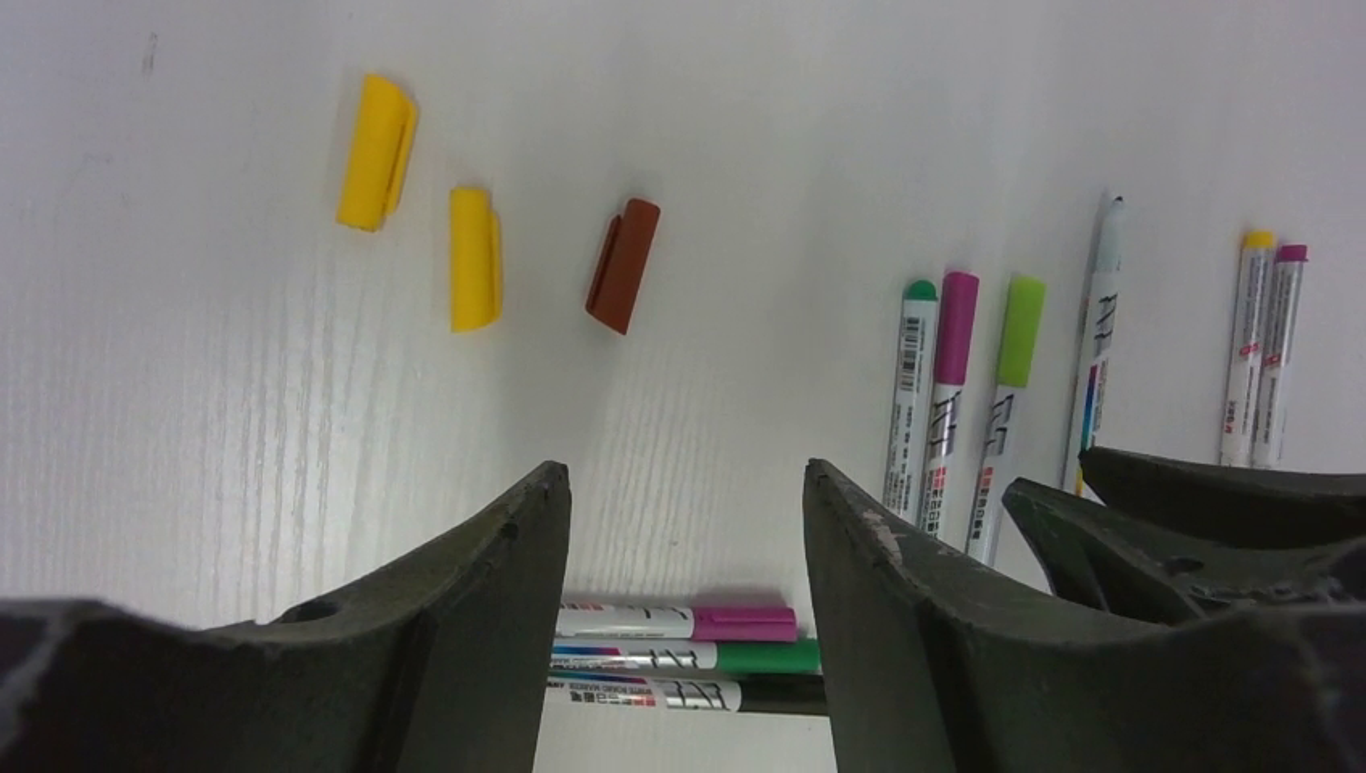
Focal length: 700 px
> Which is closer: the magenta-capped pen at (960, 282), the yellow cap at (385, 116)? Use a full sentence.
Comparing how far the magenta-capped pen at (960, 282) and the yellow cap at (385, 116) are from the camera, the nearer is the yellow cap.
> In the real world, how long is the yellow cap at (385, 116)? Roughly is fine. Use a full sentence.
Along its longest axis, the yellow cap at (385, 116) measures 0.04 m.
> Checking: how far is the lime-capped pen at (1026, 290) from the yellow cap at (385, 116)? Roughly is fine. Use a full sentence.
A string stretched from the lime-capped pen at (1026, 290) to the yellow cap at (385, 116) would measure 0.23 m.
